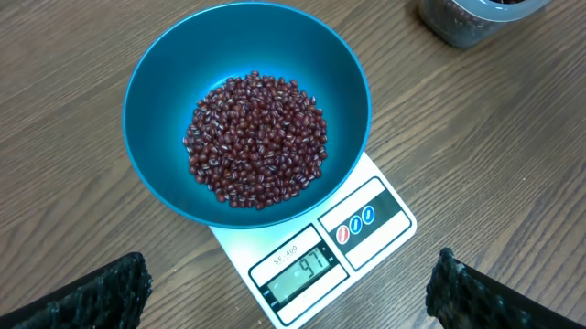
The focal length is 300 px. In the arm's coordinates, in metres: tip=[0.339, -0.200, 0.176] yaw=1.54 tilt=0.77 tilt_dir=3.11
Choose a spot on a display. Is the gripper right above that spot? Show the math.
Display: pixel (298, 275)
Where the gripper would land: (291, 265)
Gap right in the image ≈ 0.006 m
Gap up in the image ≈ -0.008 m
Image right, in the arm's axes = (cos(yaw), sin(yaw)) = (cos(1.54), sin(1.54)) = (0.031, 1.000)
Image up, in the arm's axes = (-sin(yaw), cos(yaw)) = (-1.000, 0.031)
Move = gap right × image right + gap up × image up = 0.006 × (0.031, 1.000) + (-0.008) × (-1.000, 0.031) = (0.008, 0.006) m
Target = tip + move = (0.339, -0.200) + (0.008, 0.006) = (0.347, -0.194) m
Length of the move = √(0.008² + 0.006²) = 0.010 m
Lined up (within 0.02 m)? 0.010 < 0.02, so yes
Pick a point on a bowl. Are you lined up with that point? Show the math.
Bowl: pixel (339, 83)
Where the gripper would land: (291, 265)
Gap right in the image ≈ 0.037 m
Gap up in the image ≈ 0.136 m
Image right, in the arm's axes = (cos(yaw), sin(yaw)) = (cos(1.54), sin(1.54)) = (0.031, 1.000)
Image up, in the arm's axes = (-sin(yaw), cos(yaw)) = (-1.000, 0.031)
Move = gap right × image right + gap up × image up = 0.037 × (0.031, 1.000) + 0.136 × (-1.000, 0.031) = (-0.135, 0.041) m
Target = tip + move = (0.339, -0.200) + (-0.135, 0.041) = (0.204, -0.159) m
Length of the move = √((-0.135)² + 0.041²) = 0.141 m
Lined up (within 0.02 m)? 0.141 ≥ 0.02, so no
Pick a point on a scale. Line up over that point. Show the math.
Scale: pixel (357, 229)
Where the gripper would land: (291, 265)
Gap right in the image ≈ 0.058 m
Gap up in the image ≈ 0.030 m
Image right, in the arm's axes = (cos(yaw), sin(yaw)) = (cos(1.54), sin(1.54)) = (0.031, 1.000)
Image up, in the arm's axes = (-sin(yaw), cos(yaw)) = (-1.000, 0.031)
Move = gap right × image right + gap up × image up = 0.058 × (0.031, 1.000) + 0.030 × (-1.000, 0.031) = (-0.028, 0.059) m
Target = tip + move = (0.339, -0.200) + (-0.028, 0.059) = (0.311, -0.141) m
Length of the move = √((-0.028)² + 0.059²) = 0.065 m
Lined up to begin with (within 0.02 m)? 0.065 ≥ 0.02, so no
